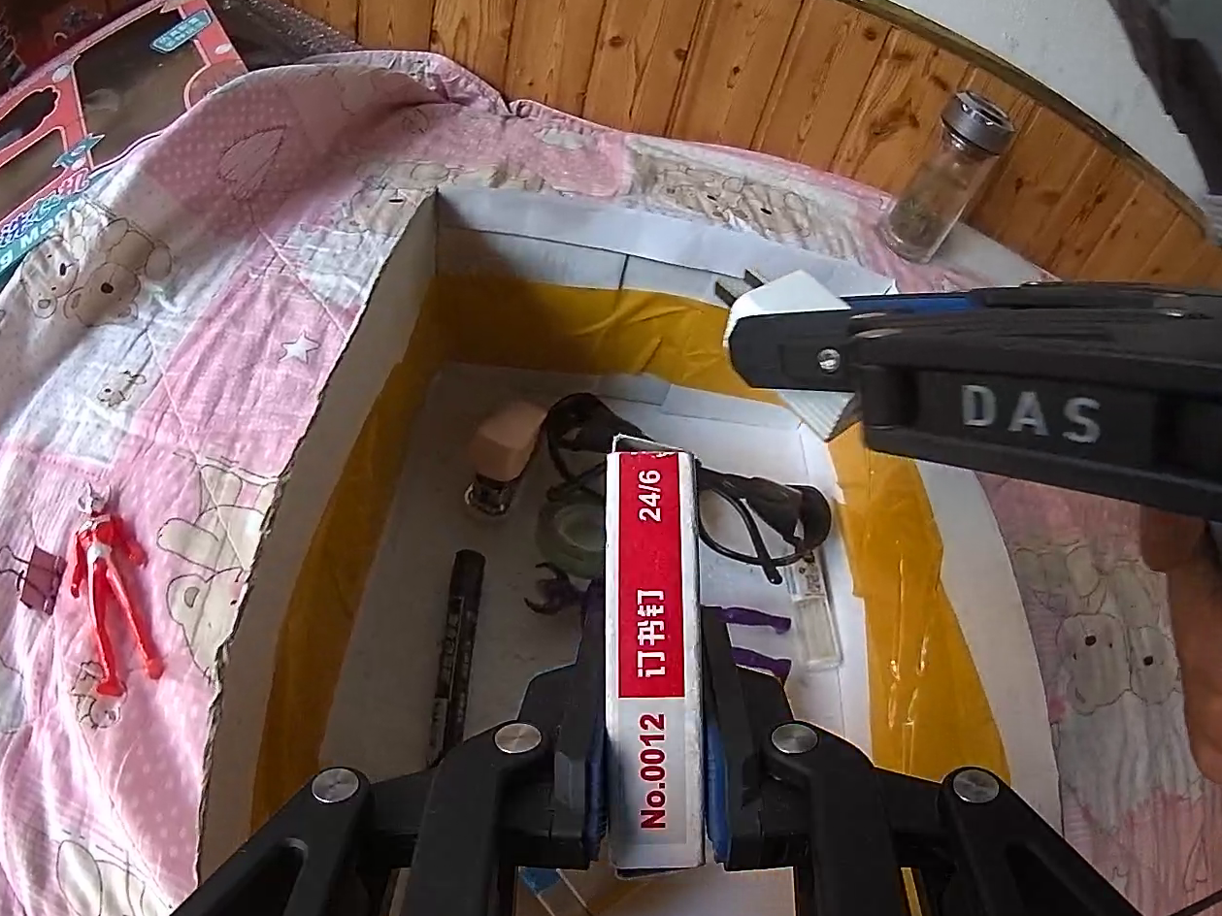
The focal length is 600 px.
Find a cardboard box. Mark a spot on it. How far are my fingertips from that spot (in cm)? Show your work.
Where the fingertips would meet: at (651, 624), depth ≈ 13.1 cm
Cardboard box: at (650, 487), depth ≈ 9.7 cm
Forward = object depth - fingertip depth = 9.7 - 13.1 = -3.4 cm
Right of the fingertips ≈ 0.0 cm
Down from the fingertips ≈ -3.2 cm
Distance = sqrt(forward^2 + right^2 + down^2) = sqrt((-3.4)^2 + 0.0^2 + (-3.2)^2) = 4.7 cm
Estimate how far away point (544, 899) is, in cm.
15.0
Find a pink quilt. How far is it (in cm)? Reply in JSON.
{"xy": [154, 360], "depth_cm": 27.7}
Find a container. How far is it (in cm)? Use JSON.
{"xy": [974, 128], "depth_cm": 41.3}
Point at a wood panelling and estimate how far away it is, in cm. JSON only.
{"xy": [623, 36], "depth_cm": 48.0}
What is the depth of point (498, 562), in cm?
26.3
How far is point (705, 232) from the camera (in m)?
0.25
